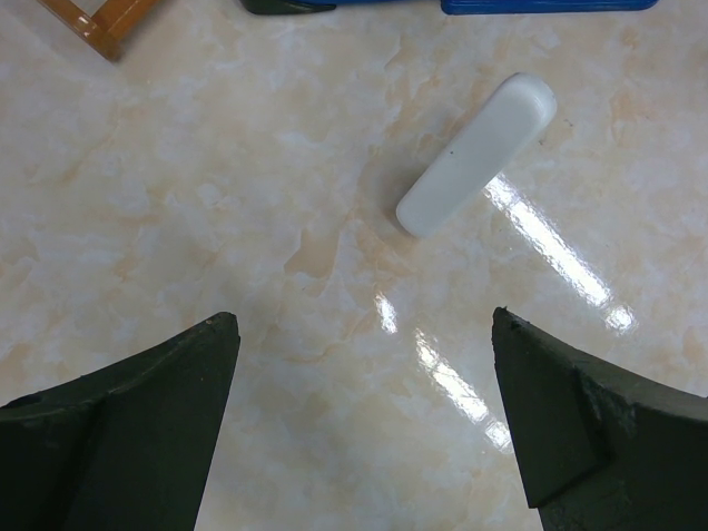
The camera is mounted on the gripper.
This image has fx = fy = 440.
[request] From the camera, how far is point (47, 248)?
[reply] 28.4 centimetres
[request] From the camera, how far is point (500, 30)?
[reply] 29.3 centimetres
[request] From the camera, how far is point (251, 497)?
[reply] 27.5 centimetres
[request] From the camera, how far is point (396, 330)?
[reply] 28.1 centimetres
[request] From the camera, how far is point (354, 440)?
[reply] 27.7 centimetres
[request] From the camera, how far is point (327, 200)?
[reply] 28.6 centimetres
